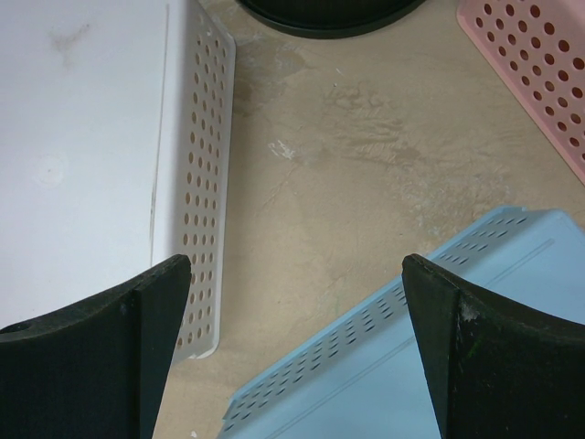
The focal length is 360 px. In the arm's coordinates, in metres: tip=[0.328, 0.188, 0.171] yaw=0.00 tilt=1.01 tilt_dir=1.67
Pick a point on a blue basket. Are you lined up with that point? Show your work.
Blue basket: pixel (354, 383)
Where the gripper would land, going straight down: (325, 262)
Error right in the picture ≈ 0.022 m
Error up in the picture ≈ -0.073 m
Picture right, in the arm's axes = (cos(yaw), sin(yaw)) = (cos(0.00), sin(0.00)) = (1.000, 0.000)
Picture up, in the arm's axes = (-sin(yaw), cos(yaw)) = (0.000, 1.000)
Move = error right × picture right + error up × picture up = 0.022 × (1.000, 0.000) + (-0.073) × (0.000, 1.000) = (0.022, -0.073) m
Target = tip + move = (0.328, 0.188) + (0.022, -0.073) = (0.350, 0.115) m
Length of the move = √(0.022² + (-0.073)²) = 0.076 m
Lined up (within 0.02 m)? 0.076 ≥ 0.02, so no
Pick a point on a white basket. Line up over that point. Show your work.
White basket: pixel (116, 91)
Where the gripper would land, going straight down: (325, 262)
Error right in the picture ≈ -0.136 m
Error up in the picture ≈ 0.117 m
Picture right, in the arm's axes = (cos(yaw), sin(yaw)) = (cos(0.00), sin(0.00)) = (1.000, 0.000)
Picture up, in the arm's axes = (-sin(yaw), cos(yaw)) = (0.000, 1.000)
Move = error right × picture right + error up × picture up = -0.136 × (1.000, 0.000) + 0.117 × (0.000, 1.000) = (-0.136, 0.117) m
Target = tip + move = (0.328, 0.188) + (-0.136, 0.117) = (0.192, 0.305) m
Length of the move = √((-0.136)² + 0.117²) = 0.179 m
Already lined up (within 0.02 m)? 0.179 ≥ 0.02, so no
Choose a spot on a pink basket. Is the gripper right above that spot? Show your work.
Pink basket: pixel (531, 40)
Where the gripper would land, going straight down: (325, 262)
Error right in the picture ≈ 0.150 m
Error up in the picture ≈ 0.153 m
Picture right, in the arm's axes = (cos(yaw), sin(yaw)) = (cos(0.00), sin(0.00)) = (1.000, 0.000)
Picture up, in the arm's axes = (-sin(yaw), cos(yaw)) = (0.000, 1.000)
Move = error right × picture right + error up × picture up = 0.150 × (1.000, 0.000) + 0.153 × (0.000, 1.000) = (0.150, 0.153) m
Target = tip + move = (0.328, 0.188) + (0.150, 0.153) = (0.478, 0.341) m
Length of the move = √(0.150² + 0.153²) = 0.214 m
Lined up (within 0.02 m)? 0.214 ≥ 0.02, so no
